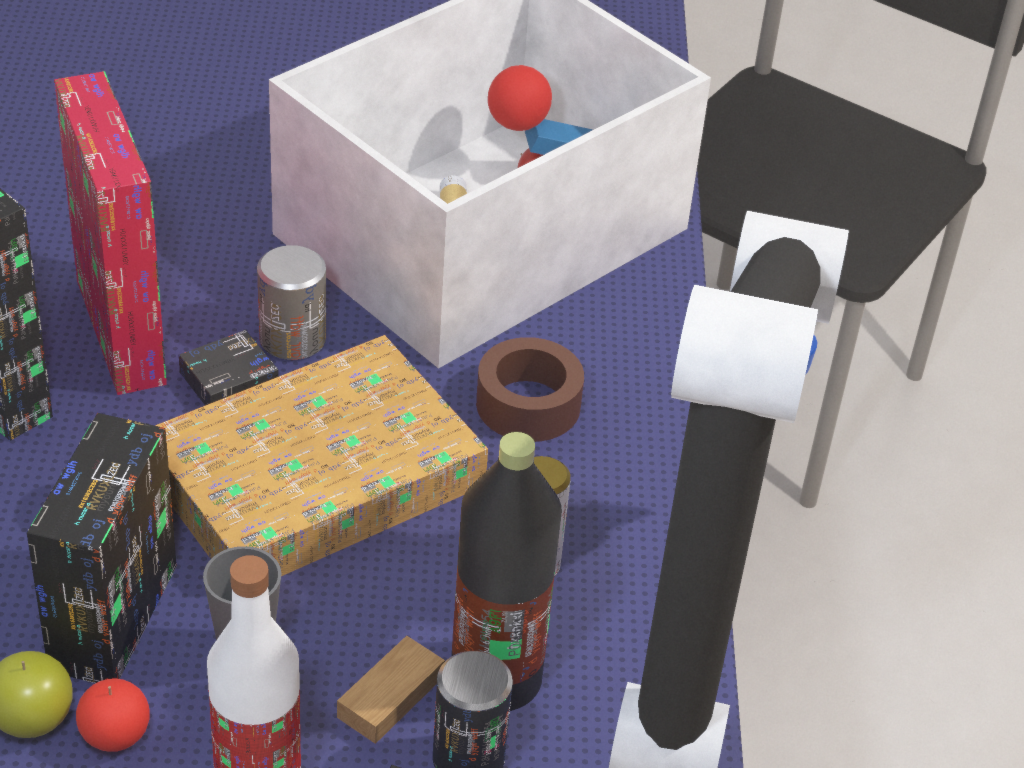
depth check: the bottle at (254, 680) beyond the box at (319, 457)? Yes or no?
No
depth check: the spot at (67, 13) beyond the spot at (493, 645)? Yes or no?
Yes
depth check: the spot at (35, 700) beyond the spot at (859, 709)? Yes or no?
No
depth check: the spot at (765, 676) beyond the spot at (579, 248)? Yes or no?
Yes
